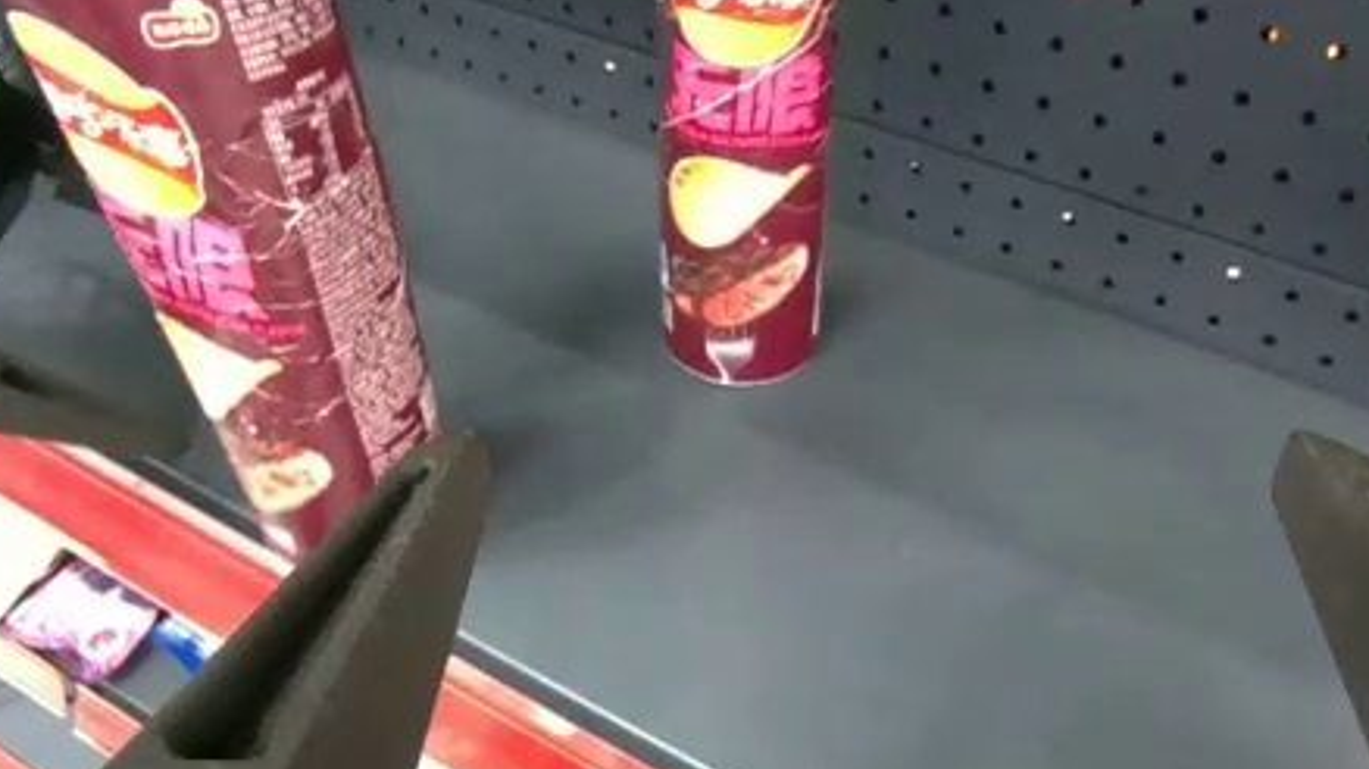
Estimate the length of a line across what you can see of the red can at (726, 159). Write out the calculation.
Real span ≈ 5.5 cm
Opposite edges: (664, 159), (823, 159)
Span in pixels = 823 - 664 = 159 px
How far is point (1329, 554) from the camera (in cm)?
11.2
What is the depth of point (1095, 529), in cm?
38.3
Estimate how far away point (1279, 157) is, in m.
0.400
